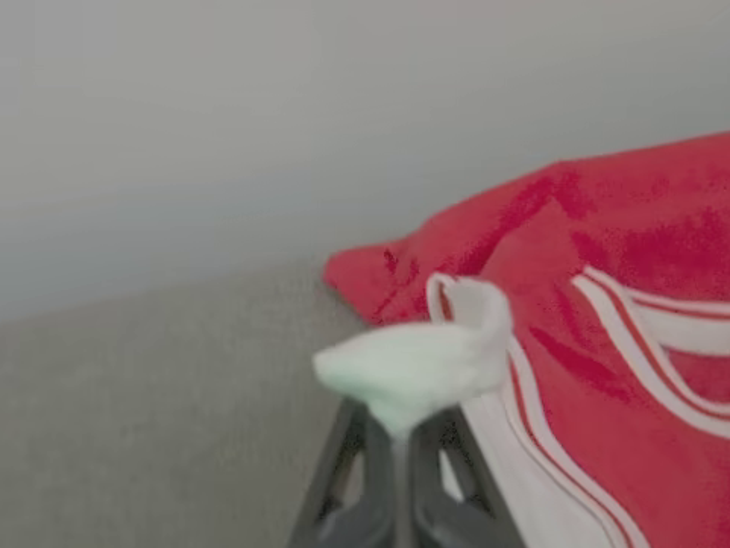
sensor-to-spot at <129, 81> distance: 34.7cm
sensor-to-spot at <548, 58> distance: 37.9cm
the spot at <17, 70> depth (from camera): 33.4cm
